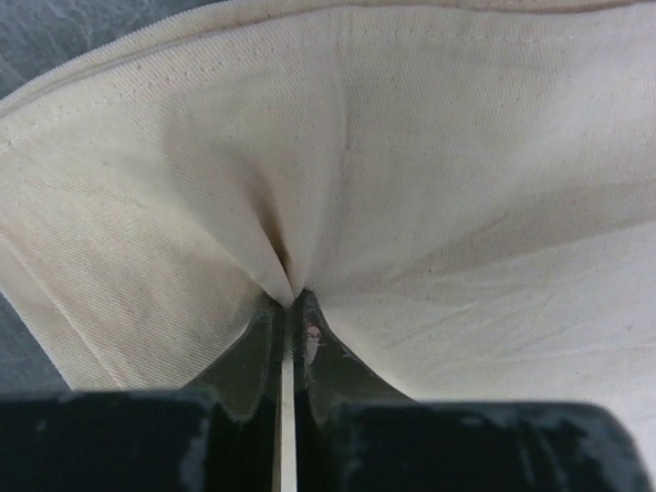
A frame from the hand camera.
### distance camera pixel (20, 466)
(in cm) Answer in a sentence.
Its depth is about 3.0 cm.

### distance camera pixel (425, 242)
(in cm) Answer in a sentence.
Its depth is about 14.4 cm.

### distance camera pixel (325, 12)
(in cm) Answer in a sentence.
Its depth is about 10.6 cm.

### distance camera pixel (27, 432)
(in cm) Answer in a sentence.
Its depth is about 3.1 cm.

